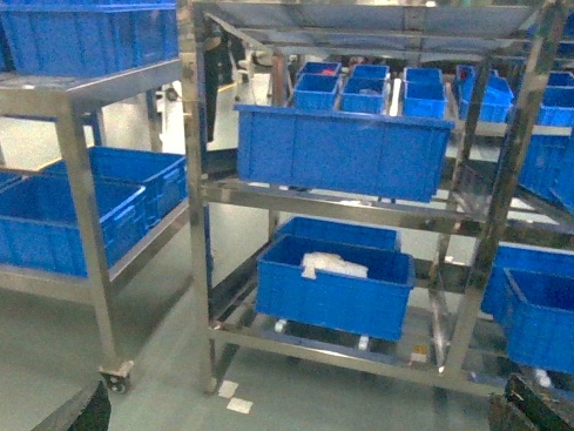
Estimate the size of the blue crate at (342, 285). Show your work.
Actual span ≈ 40.6 cm
Edges: (259, 269), (407, 299)
Apparent span = √((407 - 259)² + (299 - 269)²) = 151 px
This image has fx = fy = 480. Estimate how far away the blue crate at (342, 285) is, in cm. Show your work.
Depth = focal length · actual span / apparent span = 480 · 40.6 / 151 = 129.1 cm
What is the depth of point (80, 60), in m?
1.26
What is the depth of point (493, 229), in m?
0.95
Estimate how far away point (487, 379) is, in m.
1.17
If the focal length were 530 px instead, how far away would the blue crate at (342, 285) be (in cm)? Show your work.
Depth = focal length · actual span / apparent span = 530 · 40.6 / 151 = 142.5 cm
